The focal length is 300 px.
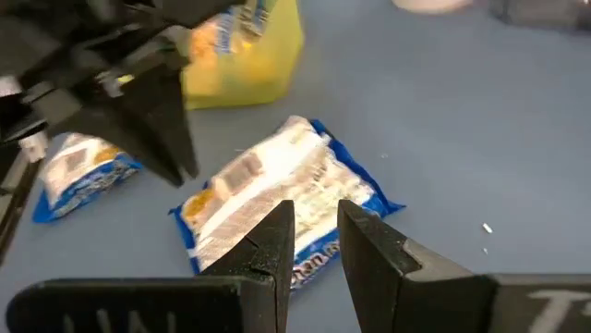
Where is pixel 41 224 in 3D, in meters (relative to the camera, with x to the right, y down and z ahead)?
(-0.272, 0.060, 0.324)

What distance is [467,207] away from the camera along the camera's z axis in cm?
18.2

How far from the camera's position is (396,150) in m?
0.223

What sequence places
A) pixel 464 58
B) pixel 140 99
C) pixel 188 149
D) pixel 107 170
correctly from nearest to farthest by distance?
pixel 140 99 < pixel 188 149 < pixel 464 58 < pixel 107 170

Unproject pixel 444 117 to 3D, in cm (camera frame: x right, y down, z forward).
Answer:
(11.2, -3.8, 22.5)

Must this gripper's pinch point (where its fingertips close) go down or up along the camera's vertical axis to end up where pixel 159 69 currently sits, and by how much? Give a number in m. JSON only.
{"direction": "up", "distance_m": 0.074}

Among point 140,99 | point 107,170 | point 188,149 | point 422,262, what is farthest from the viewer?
point 107,170

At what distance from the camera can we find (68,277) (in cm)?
26.5

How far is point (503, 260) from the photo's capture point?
16.0cm

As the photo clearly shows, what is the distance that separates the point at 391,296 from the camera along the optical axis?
0.063 meters

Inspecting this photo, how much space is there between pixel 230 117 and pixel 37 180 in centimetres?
27.4

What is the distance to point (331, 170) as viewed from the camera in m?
0.198

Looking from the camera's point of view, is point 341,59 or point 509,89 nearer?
point 509,89

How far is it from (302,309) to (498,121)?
18.0cm

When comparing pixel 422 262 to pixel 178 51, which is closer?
pixel 422 262

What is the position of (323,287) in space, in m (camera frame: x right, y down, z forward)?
(0.018, 0.072, 0.185)

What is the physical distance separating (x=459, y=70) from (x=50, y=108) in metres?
0.283

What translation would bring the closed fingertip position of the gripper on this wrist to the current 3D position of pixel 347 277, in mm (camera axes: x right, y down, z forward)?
(6, 15, -16)

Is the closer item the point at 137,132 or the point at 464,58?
the point at 137,132

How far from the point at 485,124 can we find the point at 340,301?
0.154 meters

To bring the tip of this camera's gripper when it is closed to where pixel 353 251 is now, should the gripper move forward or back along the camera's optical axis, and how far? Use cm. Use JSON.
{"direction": "back", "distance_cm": 2.3}

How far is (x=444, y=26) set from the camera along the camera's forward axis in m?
0.281

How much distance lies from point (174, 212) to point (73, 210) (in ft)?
0.518

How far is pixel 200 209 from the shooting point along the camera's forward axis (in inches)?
8.81

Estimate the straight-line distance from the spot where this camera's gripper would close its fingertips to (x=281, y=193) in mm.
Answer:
92

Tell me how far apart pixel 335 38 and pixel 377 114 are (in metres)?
0.130

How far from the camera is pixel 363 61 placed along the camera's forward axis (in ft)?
0.966
